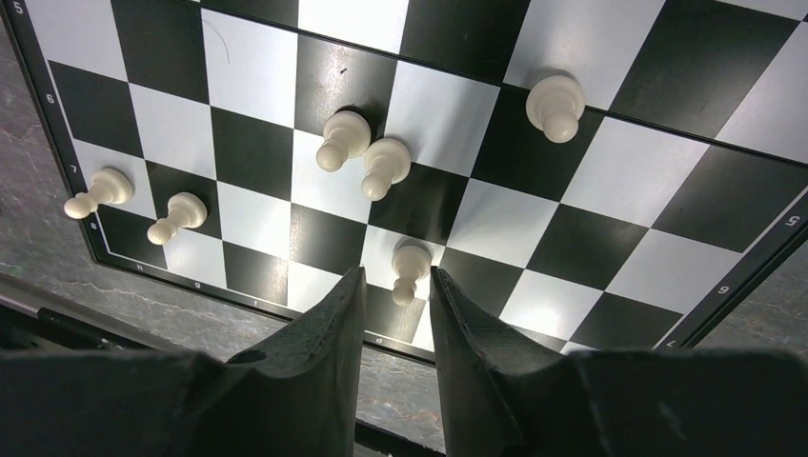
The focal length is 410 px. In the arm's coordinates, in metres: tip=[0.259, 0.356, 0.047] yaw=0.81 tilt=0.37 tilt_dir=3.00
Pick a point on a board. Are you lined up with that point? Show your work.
Board: pixel (607, 235)
Going straight down, the gripper lands at: (397, 276)
Gap right in the picture ≈ 0.071 m
Gap up in the picture ≈ 0.017 m
Picture right, in the arm's axes = (cos(yaw), sin(yaw)) = (cos(0.81), sin(0.81)) = (0.689, 0.724)
Picture up, in the arm's axes = (-sin(yaw), cos(yaw)) = (-0.724, 0.689)
Move = gap right × picture right + gap up × picture up = 0.071 × (0.689, 0.724) + 0.017 × (-0.724, 0.689) = (0.037, 0.063) m
New position = tip + move = (0.259, 0.356) + (0.037, 0.063) = (0.296, 0.419) m
Length of the move = √(0.037² + 0.063²) = 0.073 m
Lined up (within 0.02 m)? 0.073 ≥ 0.02, so no
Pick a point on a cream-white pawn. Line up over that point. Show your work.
Cream-white pawn: pixel (346, 130)
Going straight down, the gripper lands at: (397, 276)
Gap right in the picture ≈ -0.017 m
Gap up in the picture ≈ 0.051 m
Picture right, in the arm's axes = (cos(yaw), sin(yaw)) = (cos(0.81), sin(0.81)) = (0.689, 0.724)
Picture up, in the arm's axes = (-sin(yaw), cos(yaw)) = (-0.724, 0.689)
Move = gap right × picture right + gap up × picture up = -0.017 × (0.689, 0.724) + 0.051 × (-0.724, 0.689) = (-0.049, 0.023) m
New position = tip + move = (0.259, 0.356) + (-0.049, 0.023) = (0.210, 0.379) m
Length of the move = √((-0.049)² + 0.023²) = 0.054 m
Lined up to begin with (within 0.02 m)? 0.054 ≥ 0.02, so no
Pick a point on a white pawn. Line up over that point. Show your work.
White pawn: pixel (111, 188)
Going straight down, the gripper lands at: (397, 276)
Gap right in the picture ≈ -0.123 m
Gap up in the picture ≈ 0.019 m
Picture right, in the arm's axes = (cos(yaw), sin(yaw)) = (cos(0.81), sin(0.81)) = (0.689, 0.724)
Picture up, in the arm's axes = (-sin(yaw), cos(yaw)) = (-0.724, 0.689)
Move = gap right × picture right + gap up × picture up = -0.123 × (0.689, 0.724) + 0.019 × (-0.724, 0.689) = (-0.099, -0.076) m
New position = tip + move = (0.259, 0.356) + (-0.099, -0.076) = (0.160, 0.280) m
Length of the move = √((-0.099)² + (-0.076)²) = 0.125 m
Lined up to begin with (within 0.02 m)? 0.125 ≥ 0.02, so no
